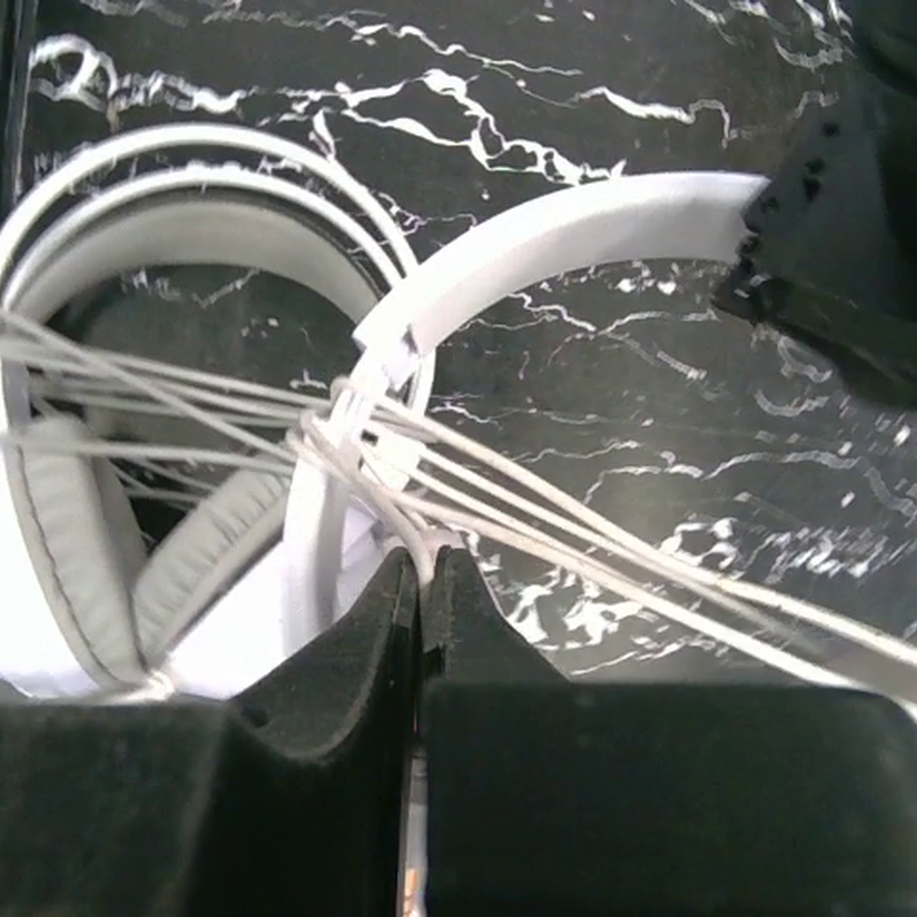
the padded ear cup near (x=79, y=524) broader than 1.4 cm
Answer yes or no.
yes
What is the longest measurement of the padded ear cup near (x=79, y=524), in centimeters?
8.1 cm
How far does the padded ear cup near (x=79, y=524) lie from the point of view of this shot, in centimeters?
26.5 cm
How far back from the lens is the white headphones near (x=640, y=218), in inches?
7.4 in
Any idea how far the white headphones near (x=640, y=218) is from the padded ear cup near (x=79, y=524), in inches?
7.7 in
